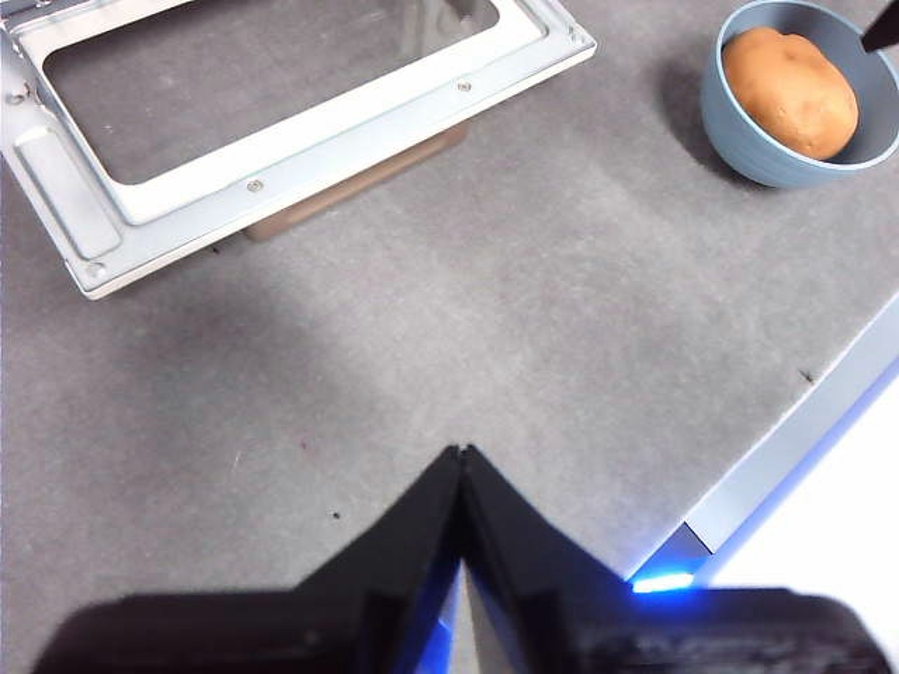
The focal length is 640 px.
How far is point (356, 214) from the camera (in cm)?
35.1
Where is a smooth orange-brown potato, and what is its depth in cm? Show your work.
Pixel: (784, 83)
Opposite edges: (739, 37), (846, 144)
Size in pixels = √((846 − 739)² + (144 − 37)²) = 151 px
Physical size ≈ 8.9 cm
Depth = focal length × physical size / size in pixels = 640 × 8.9 / 151 = 37.7 cm
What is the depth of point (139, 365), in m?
0.30
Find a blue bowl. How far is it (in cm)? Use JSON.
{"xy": [740, 141], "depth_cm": 36.6}
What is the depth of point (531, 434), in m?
0.33
